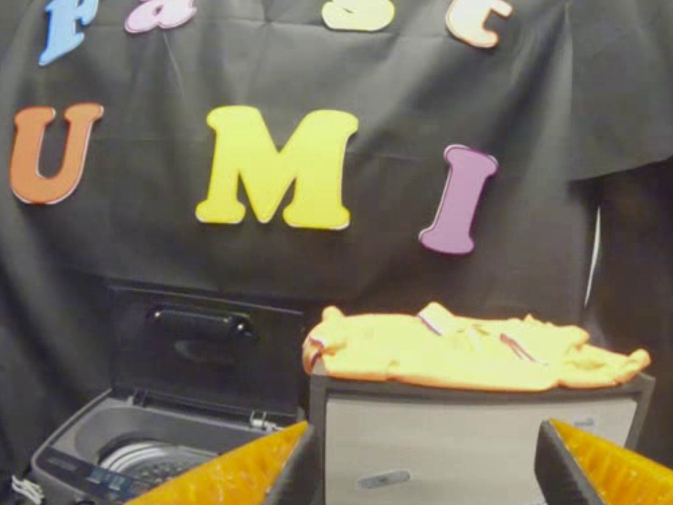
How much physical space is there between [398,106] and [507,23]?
46.7 centimetres

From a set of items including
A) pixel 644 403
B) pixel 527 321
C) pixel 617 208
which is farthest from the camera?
pixel 617 208

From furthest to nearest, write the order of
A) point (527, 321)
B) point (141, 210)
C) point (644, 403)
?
point (141, 210) → point (527, 321) → point (644, 403)

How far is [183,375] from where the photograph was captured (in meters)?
0.696

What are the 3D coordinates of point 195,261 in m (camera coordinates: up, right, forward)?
(-0.023, -0.347, 1.018)

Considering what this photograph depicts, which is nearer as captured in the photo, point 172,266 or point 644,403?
point 644,403

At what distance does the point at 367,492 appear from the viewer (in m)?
0.422

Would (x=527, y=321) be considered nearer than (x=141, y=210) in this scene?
Yes

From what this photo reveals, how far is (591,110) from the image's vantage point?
0.876m

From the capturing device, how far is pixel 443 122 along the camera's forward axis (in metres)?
1.005

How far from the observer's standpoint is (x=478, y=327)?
0.593 meters

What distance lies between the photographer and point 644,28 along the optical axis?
634 mm

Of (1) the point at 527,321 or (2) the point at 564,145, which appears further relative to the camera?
(2) the point at 564,145

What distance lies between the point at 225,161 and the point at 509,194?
70.6 cm

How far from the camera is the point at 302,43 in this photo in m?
0.996

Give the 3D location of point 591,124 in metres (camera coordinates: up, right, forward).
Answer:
(0.370, 0.603, 0.878)

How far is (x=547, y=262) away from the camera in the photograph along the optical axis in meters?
0.970

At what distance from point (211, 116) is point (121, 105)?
0.950ft

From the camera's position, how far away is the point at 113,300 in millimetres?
717

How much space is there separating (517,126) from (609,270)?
1.589ft

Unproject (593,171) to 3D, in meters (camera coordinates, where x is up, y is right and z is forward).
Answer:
(0.226, 0.589, 0.868)

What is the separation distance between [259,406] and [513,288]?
67.8cm

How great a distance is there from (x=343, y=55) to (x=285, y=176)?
1.263 feet
